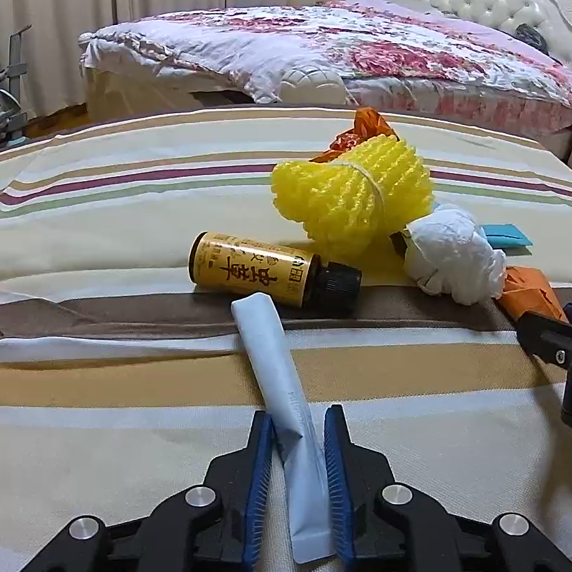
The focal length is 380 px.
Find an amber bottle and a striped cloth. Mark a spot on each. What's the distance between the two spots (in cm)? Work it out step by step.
Amber bottle: at (255, 277), depth ~ 15.2 cm
Striped cloth: at (42, 409), depth ~ 12.3 cm
Difference across the image ~ 9.7 cm
Depth difference = 15.2 - 12.3 = 2.9 cm
Total distance = sqrt(difference across the image**2 + depth difference**2) = sqrt(9.7**2 + 2.9**2) = 10.1 cm
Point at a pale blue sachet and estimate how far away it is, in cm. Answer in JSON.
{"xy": [286, 409], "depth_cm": 12.2}
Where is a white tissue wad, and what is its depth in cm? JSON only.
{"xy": [455, 268], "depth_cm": 15.2}
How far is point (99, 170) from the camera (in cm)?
24.1
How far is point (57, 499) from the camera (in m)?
0.10
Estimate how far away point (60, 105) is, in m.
1.92
